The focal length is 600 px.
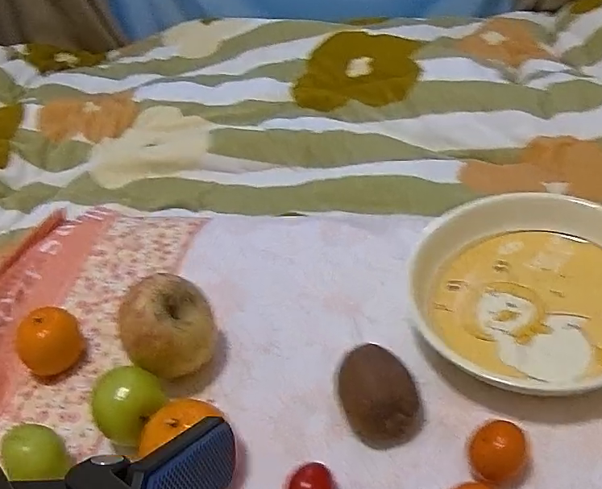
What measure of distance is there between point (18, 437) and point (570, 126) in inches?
34.34

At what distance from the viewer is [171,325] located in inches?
15.69

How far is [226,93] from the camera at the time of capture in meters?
1.176

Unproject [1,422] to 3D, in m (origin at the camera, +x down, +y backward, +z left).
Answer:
(0.135, -0.428, 0.248)

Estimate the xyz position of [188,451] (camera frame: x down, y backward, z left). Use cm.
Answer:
(3.9, -11.1, 2.3)

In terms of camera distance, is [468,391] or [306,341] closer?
[468,391]

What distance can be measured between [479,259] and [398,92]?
0.620 metres

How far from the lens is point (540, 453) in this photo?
1.077ft

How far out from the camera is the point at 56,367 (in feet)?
1.464

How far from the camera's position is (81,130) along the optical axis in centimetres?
116.4

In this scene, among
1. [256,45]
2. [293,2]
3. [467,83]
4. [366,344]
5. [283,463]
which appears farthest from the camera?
[293,2]

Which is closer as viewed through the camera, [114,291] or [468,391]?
[468,391]

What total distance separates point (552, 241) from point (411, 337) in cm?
14.9

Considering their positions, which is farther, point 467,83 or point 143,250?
point 467,83

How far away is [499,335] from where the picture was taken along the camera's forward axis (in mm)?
399

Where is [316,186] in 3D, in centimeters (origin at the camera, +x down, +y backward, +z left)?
(-8.7, -90.7, -2.2)

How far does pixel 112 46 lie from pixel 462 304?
1.532 m

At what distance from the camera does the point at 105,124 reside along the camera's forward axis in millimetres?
1163

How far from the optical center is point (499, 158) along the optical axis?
34.68 inches

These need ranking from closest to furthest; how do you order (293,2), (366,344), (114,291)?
(366,344) → (114,291) → (293,2)

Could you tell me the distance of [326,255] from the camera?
1.660ft

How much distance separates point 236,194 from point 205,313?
0.544 metres

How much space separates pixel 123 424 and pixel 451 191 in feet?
1.950
